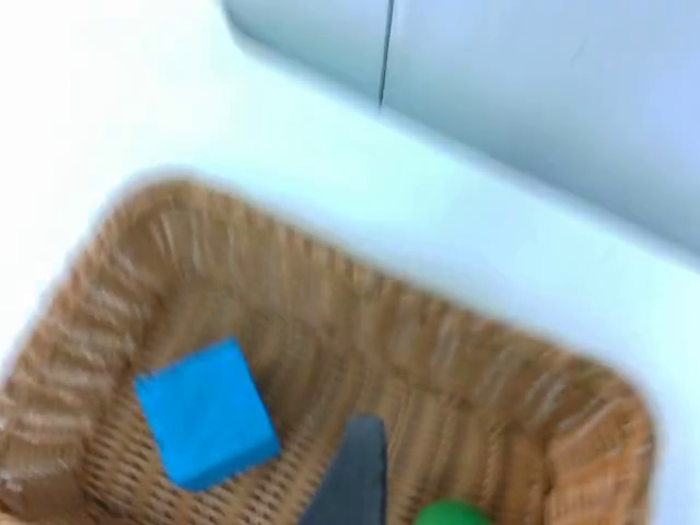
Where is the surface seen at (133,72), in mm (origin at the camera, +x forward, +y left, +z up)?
(425, 136, 132)

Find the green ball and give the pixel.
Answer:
(454, 513)

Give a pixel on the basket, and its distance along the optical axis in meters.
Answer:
(164, 251), 0.354 meters

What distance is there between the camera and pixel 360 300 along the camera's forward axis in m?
0.332

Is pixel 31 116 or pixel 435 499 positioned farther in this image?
pixel 31 116

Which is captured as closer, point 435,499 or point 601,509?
point 601,509

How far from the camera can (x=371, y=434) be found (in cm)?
10.7

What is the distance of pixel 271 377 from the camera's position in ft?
1.174

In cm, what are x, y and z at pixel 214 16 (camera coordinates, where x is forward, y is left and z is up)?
(43.8, 8.7, 17.3)

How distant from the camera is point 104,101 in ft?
1.372

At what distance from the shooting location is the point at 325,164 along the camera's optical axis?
0.409 metres

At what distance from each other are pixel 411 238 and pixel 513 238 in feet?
0.199

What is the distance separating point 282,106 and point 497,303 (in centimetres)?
18.0

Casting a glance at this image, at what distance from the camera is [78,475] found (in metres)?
0.343

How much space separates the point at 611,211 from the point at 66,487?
36.5 cm

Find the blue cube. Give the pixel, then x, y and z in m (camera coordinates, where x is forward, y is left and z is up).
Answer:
(205, 413), at (0.296, 0.064, -0.059)

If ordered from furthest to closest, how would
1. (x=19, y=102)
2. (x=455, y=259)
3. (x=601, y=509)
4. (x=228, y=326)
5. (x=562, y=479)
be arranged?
(x=19, y=102), (x=455, y=259), (x=228, y=326), (x=562, y=479), (x=601, y=509)

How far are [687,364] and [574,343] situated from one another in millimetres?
66

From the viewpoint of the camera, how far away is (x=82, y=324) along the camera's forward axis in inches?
12.75

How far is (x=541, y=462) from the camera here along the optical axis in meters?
0.349
